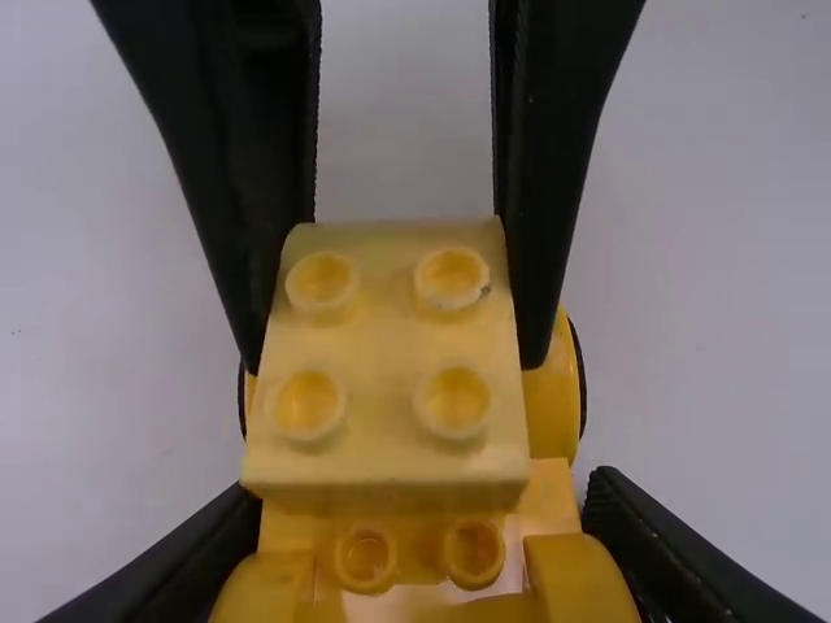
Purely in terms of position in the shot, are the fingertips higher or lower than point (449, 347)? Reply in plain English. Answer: The fingertips are lower in the shot.
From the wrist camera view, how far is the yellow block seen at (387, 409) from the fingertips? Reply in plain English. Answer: I'd put it at 3.7 cm.
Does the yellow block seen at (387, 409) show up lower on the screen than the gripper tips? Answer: No.
